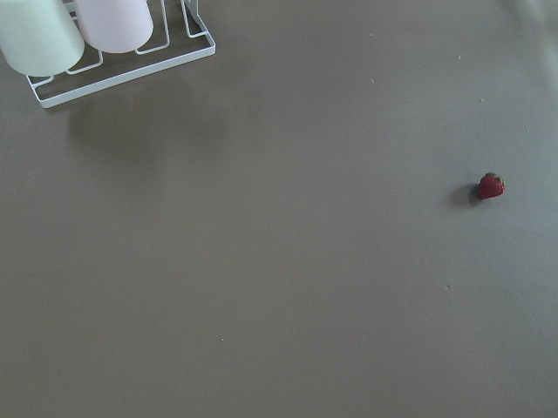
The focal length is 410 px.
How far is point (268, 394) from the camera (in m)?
0.42
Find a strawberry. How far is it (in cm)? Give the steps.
Position in the image: (493, 185)
Endpoints: (491, 172), (491, 197)
Size in the image = 197 - 172 = 25 px
Real size ≈ 3.2 cm
Distance = focal length * real size / size in the image = 410 * 3.2 / 25 = 52.5 cm
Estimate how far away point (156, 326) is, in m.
0.42
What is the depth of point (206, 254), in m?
0.46
